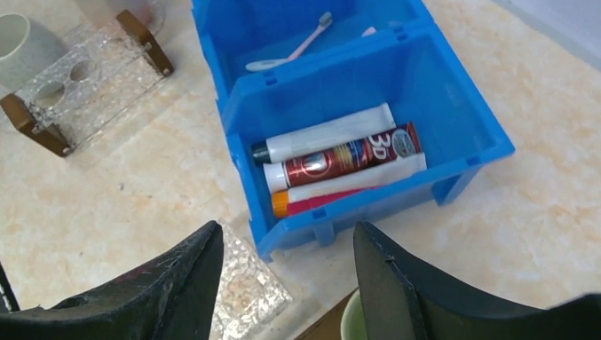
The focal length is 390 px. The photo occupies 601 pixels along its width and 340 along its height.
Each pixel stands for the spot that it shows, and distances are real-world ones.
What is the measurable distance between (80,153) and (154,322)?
0.503 metres

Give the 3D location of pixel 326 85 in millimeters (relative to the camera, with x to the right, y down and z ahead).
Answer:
(26, -86, 395)

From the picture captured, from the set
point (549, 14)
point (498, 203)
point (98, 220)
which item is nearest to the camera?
point (498, 203)

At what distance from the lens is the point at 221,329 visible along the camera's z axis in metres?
0.388

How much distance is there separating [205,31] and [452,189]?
34.2 cm

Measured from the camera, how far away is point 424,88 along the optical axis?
1.369 ft

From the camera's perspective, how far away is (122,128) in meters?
0.510

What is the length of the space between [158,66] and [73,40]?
0.183 metres

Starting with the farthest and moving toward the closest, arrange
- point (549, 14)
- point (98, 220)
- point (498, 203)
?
point (549, 14), point (98, 220), point (498, 203)

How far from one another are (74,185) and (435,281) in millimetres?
510

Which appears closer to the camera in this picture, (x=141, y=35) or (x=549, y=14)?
(x=141, y=35)

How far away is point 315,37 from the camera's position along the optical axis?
1.702 ft

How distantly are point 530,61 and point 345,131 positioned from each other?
255 mm

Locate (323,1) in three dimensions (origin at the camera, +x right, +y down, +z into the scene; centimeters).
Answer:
(3.0, -21.7, 49.6)

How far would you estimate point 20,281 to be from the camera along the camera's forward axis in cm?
44.1

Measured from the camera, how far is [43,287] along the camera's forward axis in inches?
17.14

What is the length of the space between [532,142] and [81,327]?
487 mm

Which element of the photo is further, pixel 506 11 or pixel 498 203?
pixel 506 11

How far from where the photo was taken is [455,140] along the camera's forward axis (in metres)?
0.383

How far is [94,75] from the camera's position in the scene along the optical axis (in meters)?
0.464

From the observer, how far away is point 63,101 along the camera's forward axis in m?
0.455

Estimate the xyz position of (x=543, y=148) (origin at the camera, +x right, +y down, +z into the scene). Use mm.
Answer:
(275, -24, 431)

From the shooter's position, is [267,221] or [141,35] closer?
[267,221]
